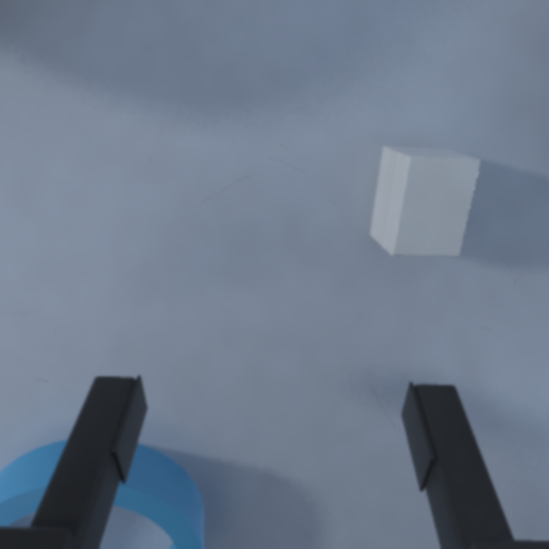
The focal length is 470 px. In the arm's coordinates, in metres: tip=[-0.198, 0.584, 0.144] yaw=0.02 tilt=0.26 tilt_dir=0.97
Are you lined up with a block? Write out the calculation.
Block: pixel (423, 200)
Going straight down, the gripper lands at: (258, 321)
Error right in the image ≈ 0.050 m
Error up in the image ≈ 0.053 m
Image right, in the arm's axes = (cos(yaw), sin(yaw)) = (cos(0.02), sin(0.02)) = (1.000, 0.020)
Image up, in the arm's axes = (-sin(yaw), cos(yaw)) = (-0.020, 1.000)
Move = error right · image right + error up · image up = 0.050 · (1.000, 0.020) + 0.053 · (-0.020, 1.000) = (0.049, 0.054) m
New position = tip + move = (-0.198, 0.584) + (0.049, 0.054) = (-0.149, 0.638) m
Length of the move = √(0.049² + 0.054²) = 0.073 m
Lined up (within 0.02 m)? 0.073 ≥ 0.02, so no
